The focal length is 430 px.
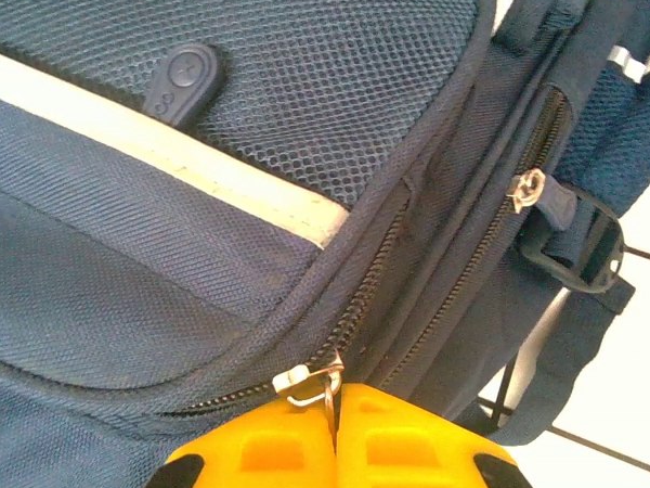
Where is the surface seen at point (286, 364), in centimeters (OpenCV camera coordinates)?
(-0.7, 2.3, 8.2)

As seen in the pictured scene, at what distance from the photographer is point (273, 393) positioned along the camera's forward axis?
82mm

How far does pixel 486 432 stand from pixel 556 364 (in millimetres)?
47

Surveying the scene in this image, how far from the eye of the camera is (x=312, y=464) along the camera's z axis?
2.39 inches

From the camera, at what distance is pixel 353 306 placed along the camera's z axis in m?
0.085

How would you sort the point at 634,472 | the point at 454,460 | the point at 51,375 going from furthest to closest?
the point at 634,472 → the point at 51,375 → the point at 454,460

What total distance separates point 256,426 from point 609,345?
0.207m

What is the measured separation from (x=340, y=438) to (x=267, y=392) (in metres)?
0.020

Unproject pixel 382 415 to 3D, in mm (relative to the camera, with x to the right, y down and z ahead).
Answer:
(10, 30, 74)

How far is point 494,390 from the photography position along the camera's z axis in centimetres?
20.6

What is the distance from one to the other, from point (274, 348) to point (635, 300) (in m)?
0.214

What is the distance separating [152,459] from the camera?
0.089 meters

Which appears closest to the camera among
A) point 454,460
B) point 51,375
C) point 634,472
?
point 454,460

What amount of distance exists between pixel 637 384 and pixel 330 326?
0.653 feet

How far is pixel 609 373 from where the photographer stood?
0.674ft

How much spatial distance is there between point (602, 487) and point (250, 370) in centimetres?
20.1

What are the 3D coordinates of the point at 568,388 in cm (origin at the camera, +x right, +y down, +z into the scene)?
(11.7, 7.0, 20.2)

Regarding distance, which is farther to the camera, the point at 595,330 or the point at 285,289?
the point at 595,330

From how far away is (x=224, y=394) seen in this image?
0.263 feet

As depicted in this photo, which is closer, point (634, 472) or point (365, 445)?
point (365, 445)

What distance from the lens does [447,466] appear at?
0.195 ft

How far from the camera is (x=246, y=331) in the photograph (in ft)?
0.263

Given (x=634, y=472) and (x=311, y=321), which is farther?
(x=634, y=472)
